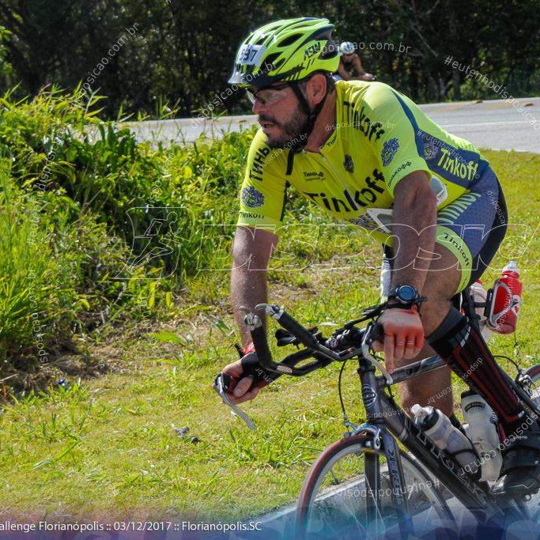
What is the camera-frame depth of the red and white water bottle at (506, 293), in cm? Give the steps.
Edge pixels: (509, 261), (503, 334)
True span across the view ≈ 30.5 cm
Span in the image = √((509 − 503)² + (334 − 261)²) = 73 px
Focal length ≈ 1680 px
Distance = focal length × true span / span in the image = 1680 × 30.5 / 73 = 701.9 cm
